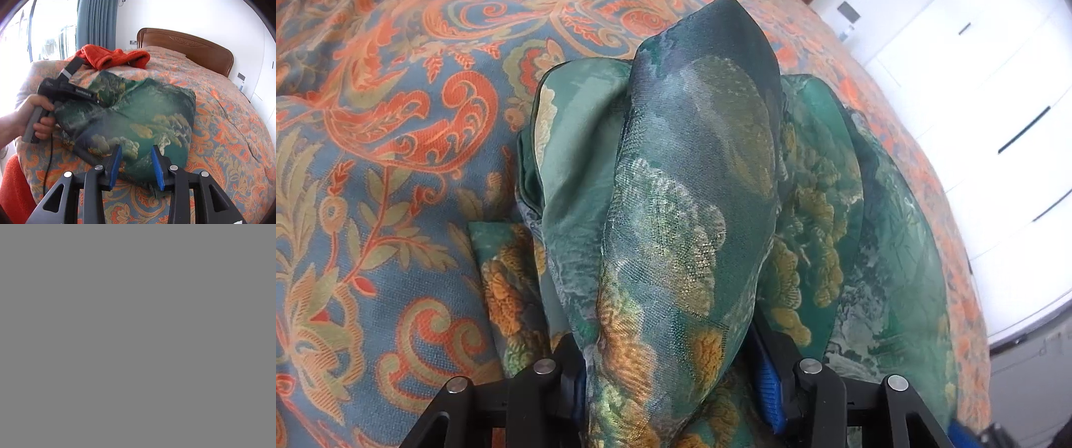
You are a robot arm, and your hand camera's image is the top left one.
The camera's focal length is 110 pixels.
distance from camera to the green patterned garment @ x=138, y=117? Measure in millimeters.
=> About 175 millimeters
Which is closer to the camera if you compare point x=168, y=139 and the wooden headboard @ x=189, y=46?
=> Point x=168, y=139
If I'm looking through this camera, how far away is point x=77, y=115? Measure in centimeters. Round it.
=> About 17 centimeters
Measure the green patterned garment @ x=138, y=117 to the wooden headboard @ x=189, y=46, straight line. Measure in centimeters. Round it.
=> About 177 centimeters
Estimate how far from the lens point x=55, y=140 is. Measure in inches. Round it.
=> About 7 inches
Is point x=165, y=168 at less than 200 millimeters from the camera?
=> Yes
